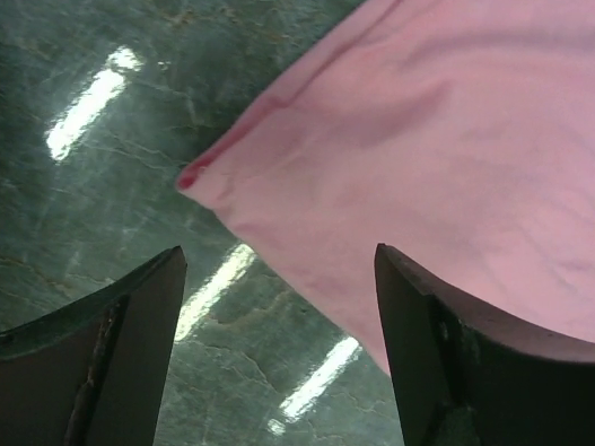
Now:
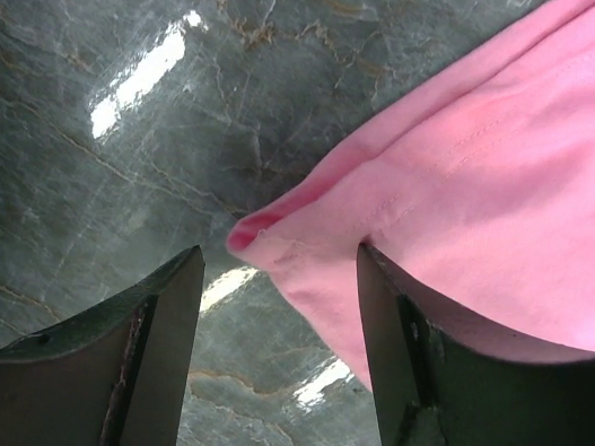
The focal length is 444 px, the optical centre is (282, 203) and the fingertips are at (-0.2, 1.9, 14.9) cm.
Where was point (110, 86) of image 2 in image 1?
[66, 70]
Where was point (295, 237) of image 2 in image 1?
[231, 176]
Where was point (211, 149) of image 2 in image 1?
[155, 114]
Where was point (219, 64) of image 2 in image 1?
[153, 45]
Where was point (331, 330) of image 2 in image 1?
[273, 255]
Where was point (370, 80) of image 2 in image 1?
[273, 46]
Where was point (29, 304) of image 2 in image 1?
[14, 266]
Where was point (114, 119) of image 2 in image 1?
[72, 97]
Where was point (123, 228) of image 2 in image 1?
[89, 189]
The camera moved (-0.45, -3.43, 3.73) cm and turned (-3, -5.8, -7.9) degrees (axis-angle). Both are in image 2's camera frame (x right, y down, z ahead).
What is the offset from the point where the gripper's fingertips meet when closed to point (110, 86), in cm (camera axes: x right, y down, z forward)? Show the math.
Same point in image 1: (66, 70)
Lens distortion: small
Without the rotation = (66, 70) rotated by (3, 5.8, 7.9) degrees = (137, 25)
Disparity in y = 25 - 86 = -61 px
Pixels from centre = 25 - 203 = -178 px
Depth = (focal length · move down - pixels from centre · move ahead) / disparity = (444 · (-3.43) - (-178) · 3.73) / (-61) = (-1522.92 - (-663.94)) / (-61) = -858.98 / (-61) = 14.1 cm
Right of the camera = (x - centre x) · depth / focal length = (110 - 282) · 14.1 / 444 = -5.5 cm
Down from the camera = (y - centre y) · depth / focal length = (86 - 203) · 14.1 / 444 = -3.7 cm
From the fingertips = (right, down, depth) - fingertips = (-5.5, -3.7, 14.1) - (-0.2, 1.9, 14.9) = (-5.3, -5.6, -0.8) cm
If I closed now, would that point be between the fingertips? no
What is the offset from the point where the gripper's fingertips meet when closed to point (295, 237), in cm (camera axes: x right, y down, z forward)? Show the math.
Same point in image 1: (231, 176)
Lens distortion: small
Without the rotation = (231, 176) rotated by (3, 5.8, 7.9) degrees = (282, 149)
Disparity in y = 149 - 237 = -88 px
Pixels from centre = 149 - 203 = -54 px
Depth = (focal length · move down - pixels from centre · move ahead) / disparity = (444 · (-3.43) - (-54) · 3.73) / (-88) = (-1522.92 - (-201.42)) / (-88) = -1321.5 / (-88) = 15.0 cm
Right of the camera = (x - centre x) · depth / focal length = (295 - 282) · 15.0 / 444 = 0.4 cm
Down from the camera = (y - centre y) · depth / focal length = (237 - 203) · 15.0 / 444 = 1.1 cm
From the fingertips = (right, down, depth) - fingertips = (0.4, 1.1, 15.0) - (-0.2, 1.9, 14.9) = (0.6, -0.8, 0.1) cm
If I closed now, would that point be between the fingertips? maybe
